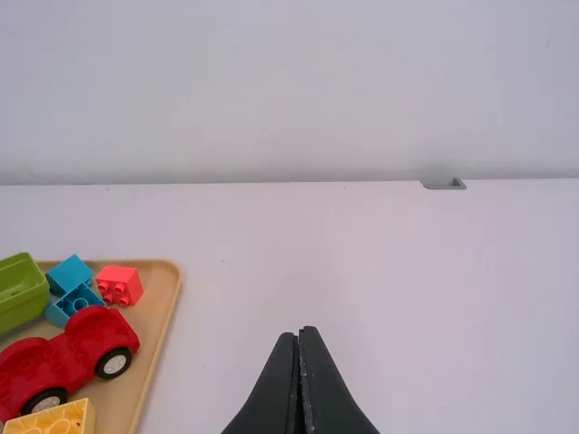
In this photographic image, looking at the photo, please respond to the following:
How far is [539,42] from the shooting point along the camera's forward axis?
0.49 meters

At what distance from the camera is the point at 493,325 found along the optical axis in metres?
0.33

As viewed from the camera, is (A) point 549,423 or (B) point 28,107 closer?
(A) point 549,423

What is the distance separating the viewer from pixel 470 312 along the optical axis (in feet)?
1.12

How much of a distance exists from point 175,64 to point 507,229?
1.616ft

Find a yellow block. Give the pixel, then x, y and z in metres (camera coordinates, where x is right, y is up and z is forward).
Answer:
(50,422), at (-0.157, -0.135, 0.238)

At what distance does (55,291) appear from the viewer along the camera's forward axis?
0.35 metres

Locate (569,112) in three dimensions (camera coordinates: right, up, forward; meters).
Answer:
(0.434, 0.163, 0.545)

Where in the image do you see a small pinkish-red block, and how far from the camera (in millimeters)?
(118, 285), 333 millimeters

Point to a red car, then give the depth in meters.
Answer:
(73, 355), 0.274 meters

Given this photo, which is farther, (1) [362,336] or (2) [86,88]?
(2) [86,88]

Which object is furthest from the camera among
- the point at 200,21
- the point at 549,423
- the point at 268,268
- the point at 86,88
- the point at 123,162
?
the point at 123,162

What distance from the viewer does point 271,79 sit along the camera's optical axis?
0.51 metres

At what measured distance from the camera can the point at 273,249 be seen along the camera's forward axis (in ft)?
1.39

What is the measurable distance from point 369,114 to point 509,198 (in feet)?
0.79

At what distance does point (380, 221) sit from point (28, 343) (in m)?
0.39

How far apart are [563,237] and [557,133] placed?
8.61 inches

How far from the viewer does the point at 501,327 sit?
0.33 metres

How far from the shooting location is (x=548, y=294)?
0.36 metres

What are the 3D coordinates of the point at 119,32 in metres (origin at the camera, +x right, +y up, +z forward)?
(-0.221, 0.240, 0.471)
